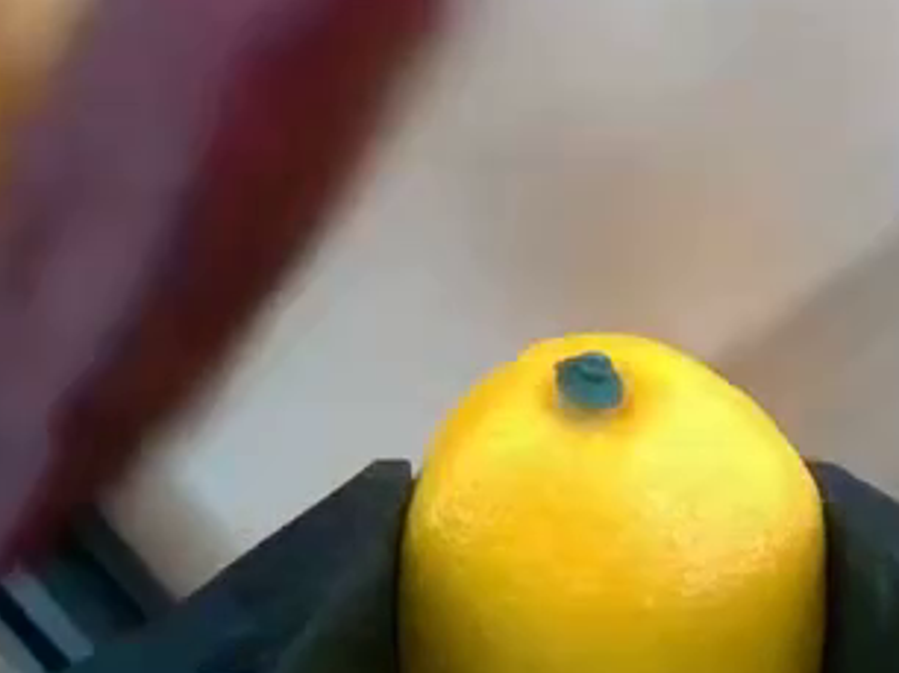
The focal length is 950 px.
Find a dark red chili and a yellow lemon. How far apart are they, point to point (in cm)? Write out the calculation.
Dark red chili: at (168, 151), depth ≈ 11.5 cm
Yellow lemon: at (606, 568), depth ≈ 7.9 cm
Gap across the image ≈ 6.5 cm
Depth gap = 11.5 − 7.9 = 3.6 cm
Straight-line distance = √(gap across the image² + depth gap²) = √(6.5² + 3.6²) = 7.4 cm
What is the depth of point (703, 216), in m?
0.134
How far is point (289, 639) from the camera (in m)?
0.066
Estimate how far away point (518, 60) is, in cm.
13.4
